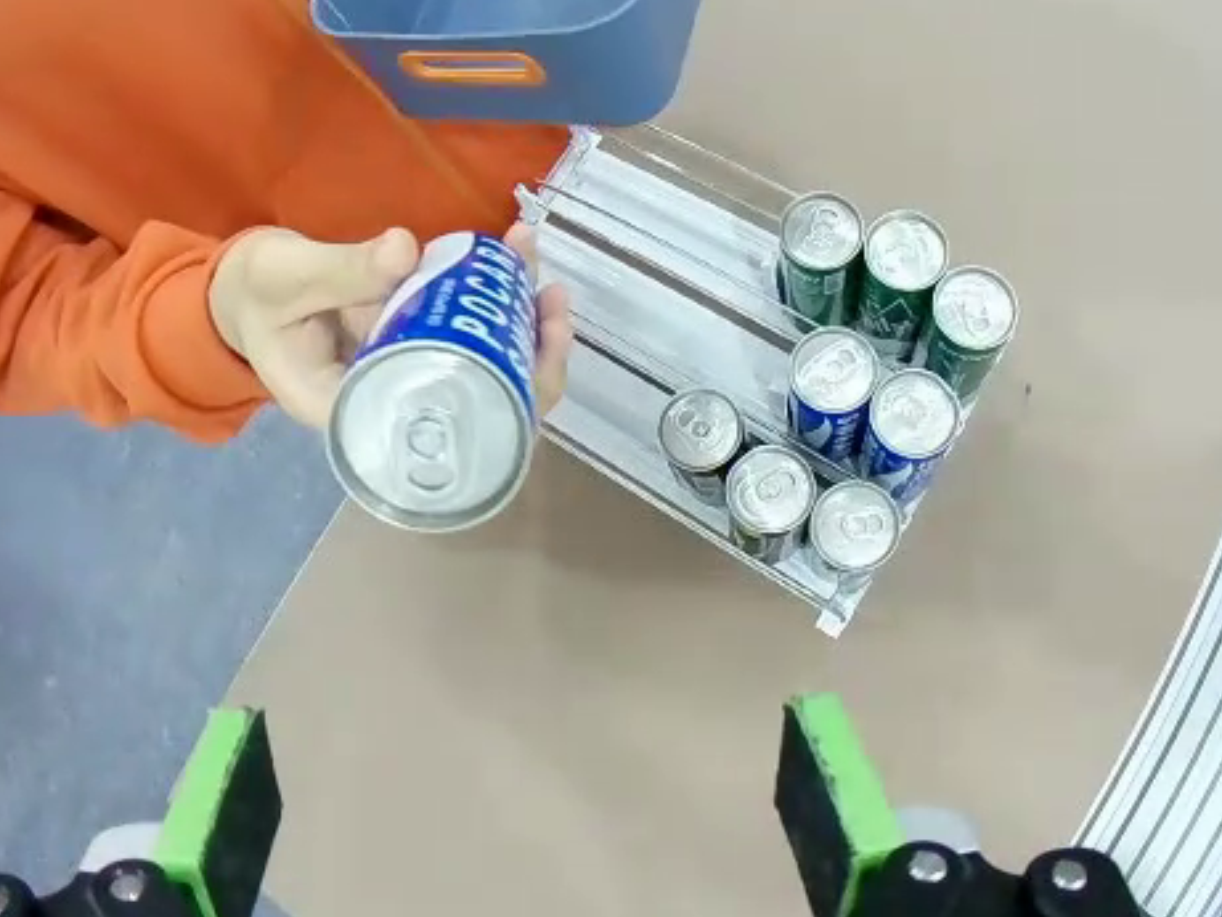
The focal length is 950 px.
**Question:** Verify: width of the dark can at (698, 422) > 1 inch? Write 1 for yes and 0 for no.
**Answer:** 1

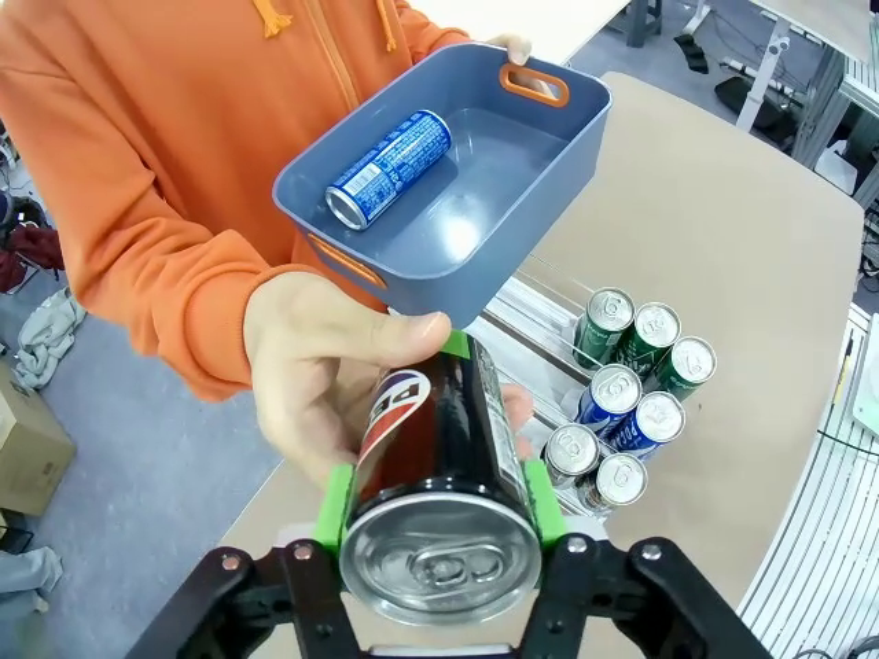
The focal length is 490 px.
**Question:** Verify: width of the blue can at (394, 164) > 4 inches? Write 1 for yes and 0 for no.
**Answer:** 0

